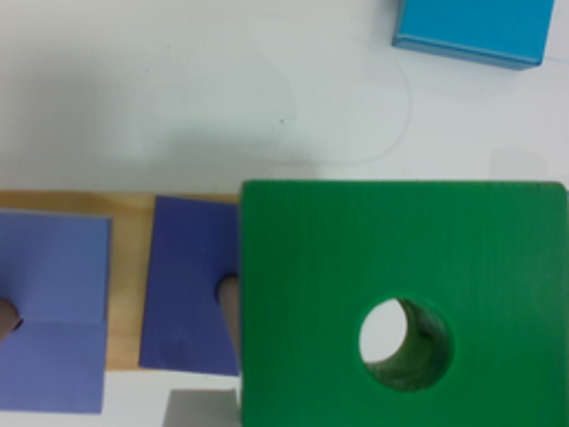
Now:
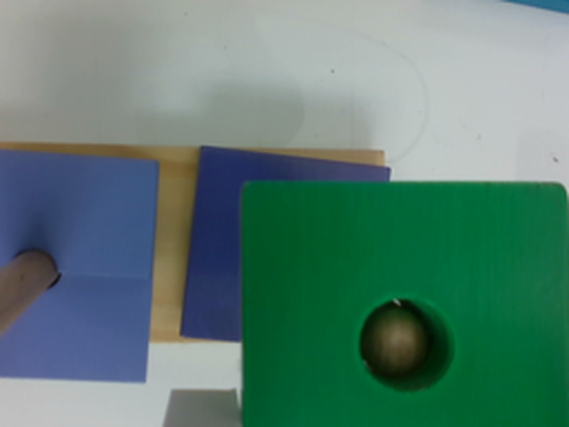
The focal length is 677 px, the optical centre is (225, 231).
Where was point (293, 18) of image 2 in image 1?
[245, 73]
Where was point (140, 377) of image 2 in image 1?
[96, 409]
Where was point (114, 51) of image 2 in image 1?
[80, 104]
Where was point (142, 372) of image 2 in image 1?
[98, 404]
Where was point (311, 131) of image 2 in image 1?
[262, 176]
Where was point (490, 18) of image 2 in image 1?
[426, 72]
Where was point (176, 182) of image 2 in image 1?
[136, 225]
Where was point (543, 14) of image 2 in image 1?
[476, 67]
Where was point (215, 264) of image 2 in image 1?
[171, 301]
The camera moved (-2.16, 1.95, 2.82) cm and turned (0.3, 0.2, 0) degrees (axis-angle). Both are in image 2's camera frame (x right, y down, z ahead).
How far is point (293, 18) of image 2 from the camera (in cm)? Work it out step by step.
In image 1: (245, 73)
Lens distortion: small
Without the rotation = (245, 73) rotated by (-0.3, -0.2, 0) degrees = (243, 77)
Disparity in y = 77 − 18 = 59 px
Pixels from centre = 77 − 231 = -154 px
Depth = (focal length × move down − pixels from centre × move ahead) ÷ disparity = (677 × 1.95 − (-154) × 2.82) ÷ 59 = (1320.15 − (-434.28)) ÷ 59 = 1754.43 ÷ 59 = 29.7 cm
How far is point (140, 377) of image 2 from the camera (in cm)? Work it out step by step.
In image 1: (96, 409)
Lens distortion: small
Without the rotation = (96, 409) rotated by (-0.3, -0.2, 0) degrees = (93, 413)
Disparity in x = 93 − 140 = -47 px
Pixels from centre = 93 − 225 = -132 px
Depth = (focal length × move right − pixels from centre × move ahead) ÷ disparity = (677 × (-2.16) − (-132) × 2.82) ÷ (-47) = (-1462.32 − (-372.24)) ÷ (-47) = -1090.08 ÷ (-47) = 23.2 cm
